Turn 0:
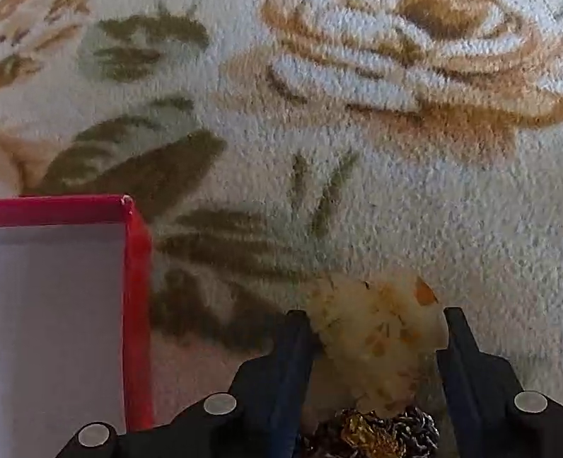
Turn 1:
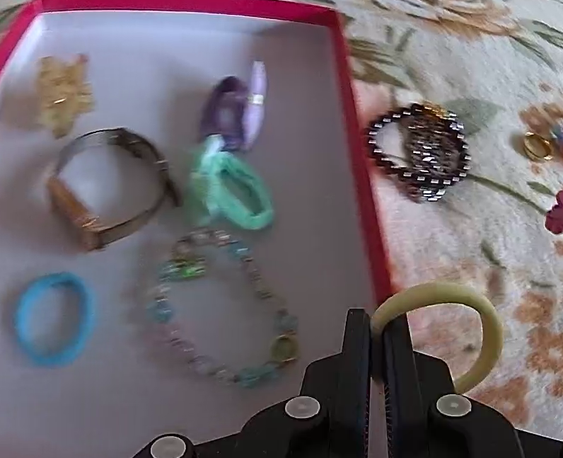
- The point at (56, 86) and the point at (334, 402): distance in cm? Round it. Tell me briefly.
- That's roughly 21 cm.
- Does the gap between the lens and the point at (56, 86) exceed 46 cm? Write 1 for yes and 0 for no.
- 0
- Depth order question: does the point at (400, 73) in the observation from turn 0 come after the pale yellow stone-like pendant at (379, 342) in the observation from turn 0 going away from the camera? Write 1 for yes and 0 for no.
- 1
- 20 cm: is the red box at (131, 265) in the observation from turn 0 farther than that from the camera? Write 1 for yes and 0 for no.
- 0
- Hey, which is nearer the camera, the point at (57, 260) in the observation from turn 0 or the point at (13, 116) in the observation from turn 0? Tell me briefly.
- the point at (57, 260) in the observation from turn 0
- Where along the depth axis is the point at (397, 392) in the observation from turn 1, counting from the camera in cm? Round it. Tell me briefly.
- 8 cm, roughly.
